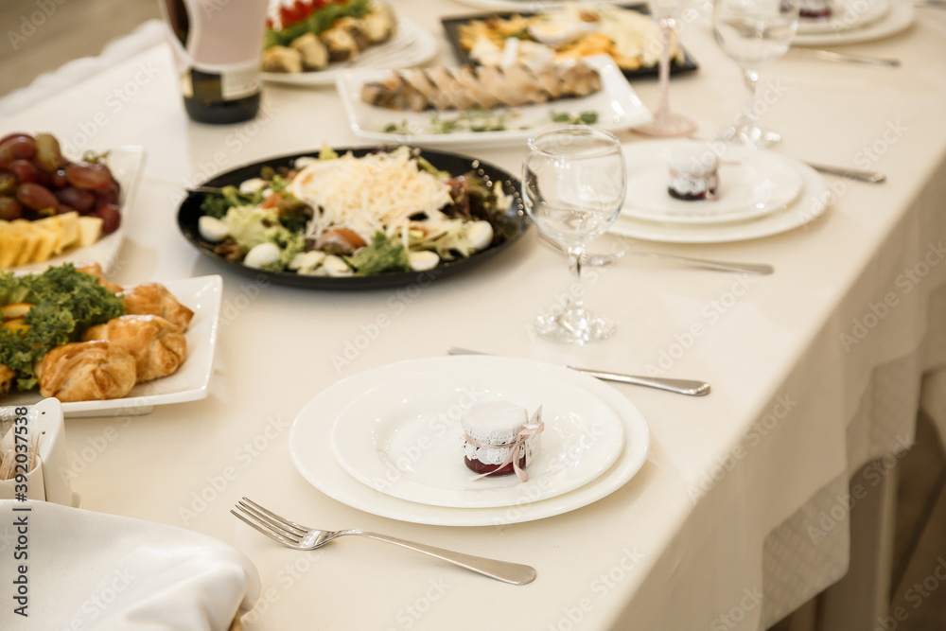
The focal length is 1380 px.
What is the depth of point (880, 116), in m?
1.660
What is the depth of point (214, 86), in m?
1.699
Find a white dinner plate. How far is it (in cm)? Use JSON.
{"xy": [400, 509], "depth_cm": 94.4}
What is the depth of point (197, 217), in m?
1.390
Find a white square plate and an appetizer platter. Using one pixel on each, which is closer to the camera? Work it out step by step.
White square plate: pixel (513, 117), depth ≈ 171.1 cm
Appetizer platter: pixel (357, 217), depth ≈ 130.5 cm
Comparison: 130.5 < 171.1
Closer: appetizer platter
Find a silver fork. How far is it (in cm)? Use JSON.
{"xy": [324, 537], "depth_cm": 94.1}
